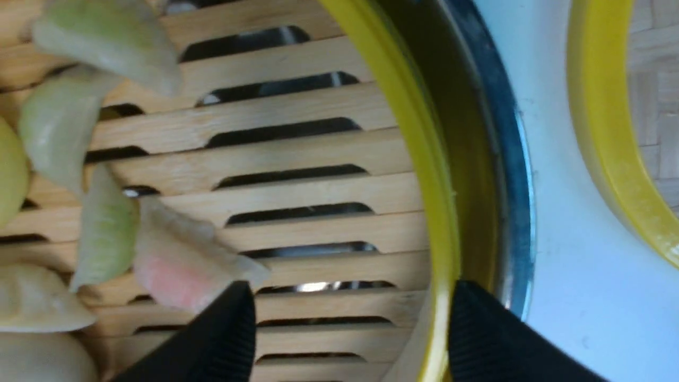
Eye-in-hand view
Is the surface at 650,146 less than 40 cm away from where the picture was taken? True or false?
True.
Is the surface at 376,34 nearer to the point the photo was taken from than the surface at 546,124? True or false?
True.
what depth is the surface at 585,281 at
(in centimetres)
22.0
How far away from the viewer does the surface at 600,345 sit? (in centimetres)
22.6
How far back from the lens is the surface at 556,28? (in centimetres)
19.7
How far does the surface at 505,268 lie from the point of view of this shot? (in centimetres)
15.5
